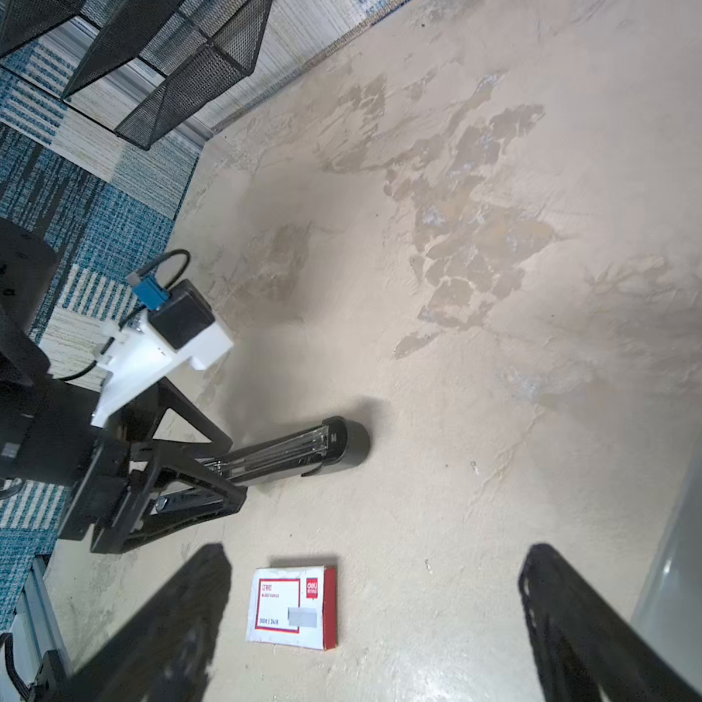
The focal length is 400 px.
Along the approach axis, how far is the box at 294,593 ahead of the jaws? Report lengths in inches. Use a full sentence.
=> Counting only the direction the gripper points, the box at 294,593 is ahead of the jaw tips by 3.6 in.
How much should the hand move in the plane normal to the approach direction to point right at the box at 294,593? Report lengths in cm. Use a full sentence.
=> The in-plane displacement from the gripper axis to the box at 294,593 amounts to 4.8 cm left and 15.0 cm down.
